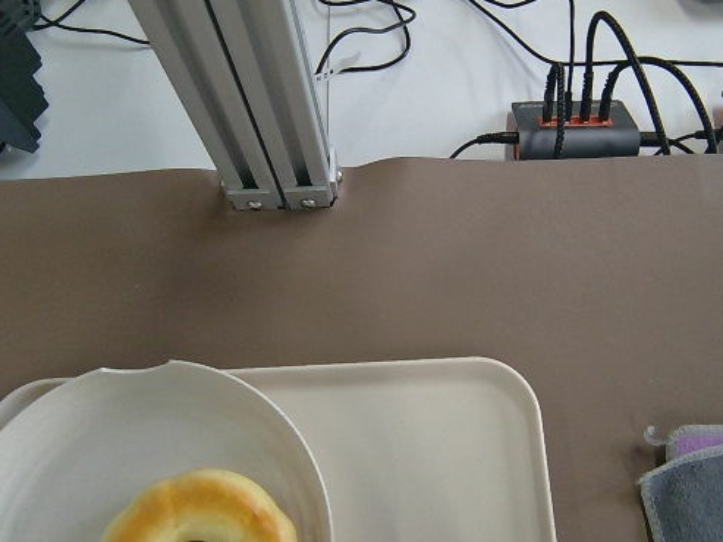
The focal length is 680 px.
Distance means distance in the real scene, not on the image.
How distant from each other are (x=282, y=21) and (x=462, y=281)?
0.615 feet

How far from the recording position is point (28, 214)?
44.5 cm

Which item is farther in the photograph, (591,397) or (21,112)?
(21,112)

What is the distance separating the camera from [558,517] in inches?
13.84

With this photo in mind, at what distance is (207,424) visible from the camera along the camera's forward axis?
1.235 ft

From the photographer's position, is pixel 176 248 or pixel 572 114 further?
pixel 572 114

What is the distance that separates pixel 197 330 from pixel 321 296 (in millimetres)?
76

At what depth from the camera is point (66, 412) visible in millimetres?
375

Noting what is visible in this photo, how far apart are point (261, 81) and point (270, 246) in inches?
4.93

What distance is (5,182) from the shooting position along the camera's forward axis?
0.455m

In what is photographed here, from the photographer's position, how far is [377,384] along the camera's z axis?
0.383 metres

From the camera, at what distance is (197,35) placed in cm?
29.5

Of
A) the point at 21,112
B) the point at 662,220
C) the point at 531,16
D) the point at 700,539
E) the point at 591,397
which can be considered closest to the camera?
the point at 700,539

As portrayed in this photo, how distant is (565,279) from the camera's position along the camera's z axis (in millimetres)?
401

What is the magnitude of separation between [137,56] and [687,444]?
543mm

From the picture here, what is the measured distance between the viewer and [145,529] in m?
0.335

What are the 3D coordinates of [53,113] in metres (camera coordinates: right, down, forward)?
(-0.265, -0.136, 0.604)

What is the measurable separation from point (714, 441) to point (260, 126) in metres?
0.291

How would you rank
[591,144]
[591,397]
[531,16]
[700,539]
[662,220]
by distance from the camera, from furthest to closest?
1. [531,16]
2. [591,144]
3. [662,220]
4. [591,397]
5. [700,539]

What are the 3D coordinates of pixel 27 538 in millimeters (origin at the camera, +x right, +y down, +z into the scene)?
(-175, 141, 366)

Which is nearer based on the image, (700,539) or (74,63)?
(700,539)

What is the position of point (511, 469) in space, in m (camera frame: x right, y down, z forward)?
(0.081, 0.107, 0.360)

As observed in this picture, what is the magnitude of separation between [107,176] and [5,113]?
0.157 metres
